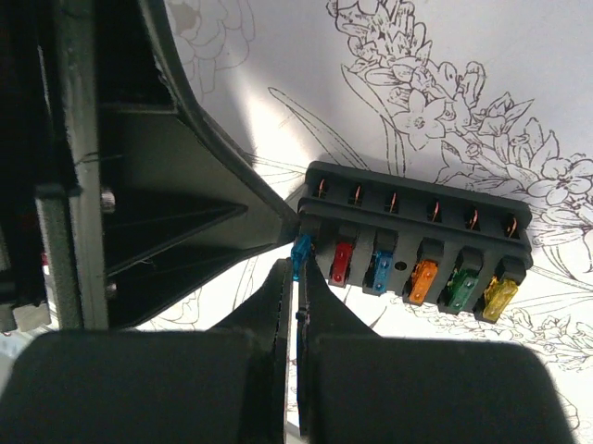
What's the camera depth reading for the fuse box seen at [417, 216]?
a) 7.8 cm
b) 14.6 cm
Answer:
b)
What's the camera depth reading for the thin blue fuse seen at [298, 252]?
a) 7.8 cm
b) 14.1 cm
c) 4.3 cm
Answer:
b)
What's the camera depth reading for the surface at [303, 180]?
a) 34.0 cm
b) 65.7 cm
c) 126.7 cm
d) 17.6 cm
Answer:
d)
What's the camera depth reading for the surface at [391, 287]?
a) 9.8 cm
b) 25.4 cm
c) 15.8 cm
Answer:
c)
